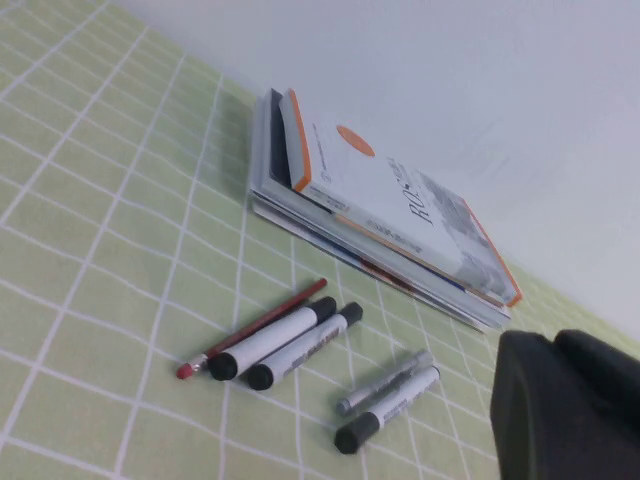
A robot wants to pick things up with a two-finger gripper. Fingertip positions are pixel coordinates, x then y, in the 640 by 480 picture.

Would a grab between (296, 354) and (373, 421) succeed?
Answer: No

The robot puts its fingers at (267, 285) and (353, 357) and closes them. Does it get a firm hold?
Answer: Yes

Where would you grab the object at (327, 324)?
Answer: [[255, 301], [328, 367]]

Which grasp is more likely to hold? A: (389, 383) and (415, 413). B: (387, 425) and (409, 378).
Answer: A

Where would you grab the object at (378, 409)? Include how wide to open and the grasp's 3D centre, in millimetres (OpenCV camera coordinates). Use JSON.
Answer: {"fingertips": [[371, 395], [398, 428]], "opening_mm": 27, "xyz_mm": [47, 109, 403]}

